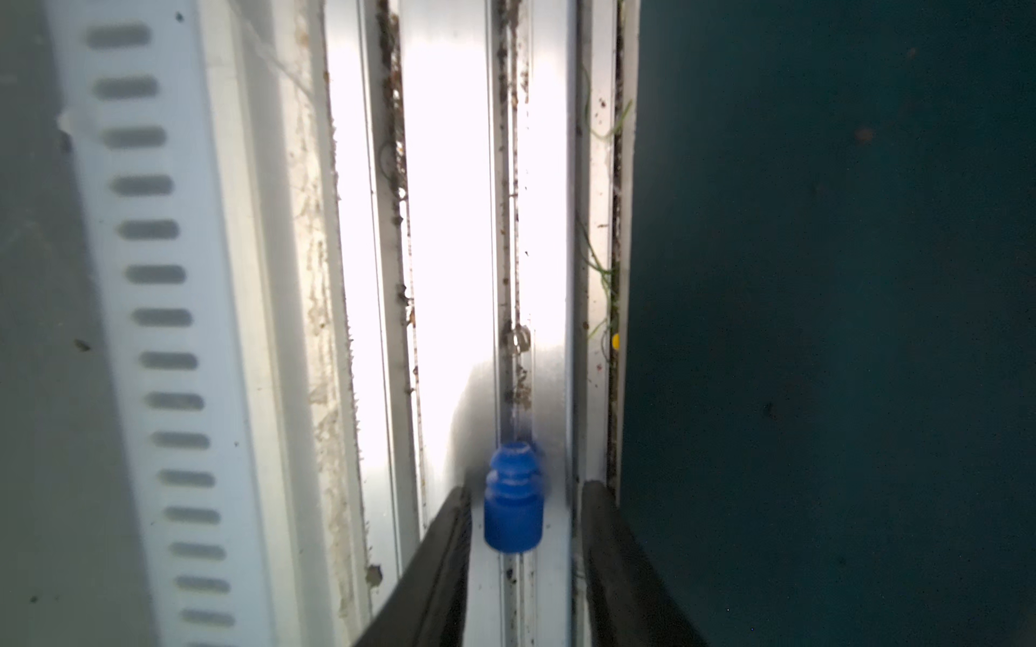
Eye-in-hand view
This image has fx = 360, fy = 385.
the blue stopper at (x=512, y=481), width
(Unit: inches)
0.5

